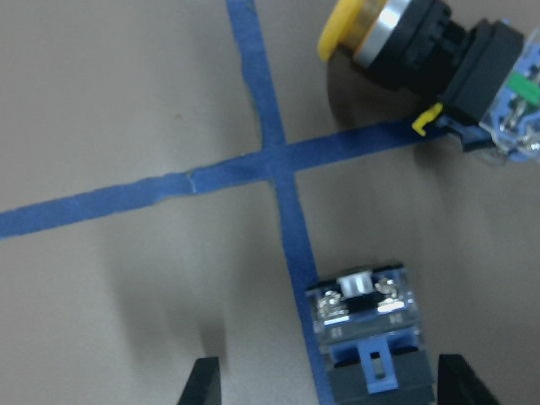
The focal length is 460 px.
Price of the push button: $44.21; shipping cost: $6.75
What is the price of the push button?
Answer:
$44.21
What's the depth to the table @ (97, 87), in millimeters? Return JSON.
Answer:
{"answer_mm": 172}
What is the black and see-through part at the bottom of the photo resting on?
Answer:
A grey tabletop
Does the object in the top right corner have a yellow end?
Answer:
Yes, one end of it is yellow.
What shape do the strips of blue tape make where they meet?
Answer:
A cross
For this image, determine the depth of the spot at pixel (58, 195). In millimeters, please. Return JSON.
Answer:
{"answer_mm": 174}
